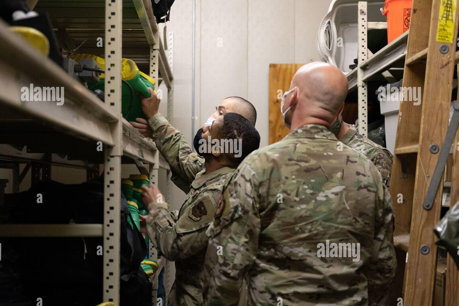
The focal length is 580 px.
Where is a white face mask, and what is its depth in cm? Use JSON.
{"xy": [286, 111], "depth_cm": 175.3}
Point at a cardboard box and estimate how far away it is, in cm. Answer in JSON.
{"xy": [439, 291], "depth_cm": 202.9}
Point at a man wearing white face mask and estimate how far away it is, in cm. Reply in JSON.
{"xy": [302, 220], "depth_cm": 159.8}
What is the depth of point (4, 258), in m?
1.674
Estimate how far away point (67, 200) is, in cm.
175.8
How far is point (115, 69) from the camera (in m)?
1.743
